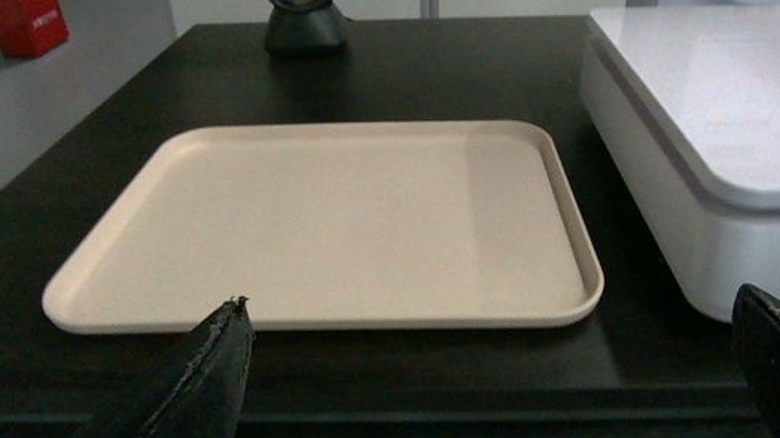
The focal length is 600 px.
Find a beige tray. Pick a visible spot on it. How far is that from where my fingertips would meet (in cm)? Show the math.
Where the fingertips would meet: at (487, 307), depth ≈ 10.0 cm
Beige tray: at (347, 225), depth ≈ 39.2 cm
Ahead = object depth - fingertip depth = 39.2 - 10.0 = 29.2 cm
Right of the fingertips ≈ -6.6 cm
Down from the fingertips ≈ 1.3 cm
Distance = √(ahead² + right² + down²) = √(29.2² + (-6.6)² + 1.3²) = 30.0 cm
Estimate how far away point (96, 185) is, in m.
0.45
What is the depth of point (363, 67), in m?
0.65
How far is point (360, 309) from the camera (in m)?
0.33
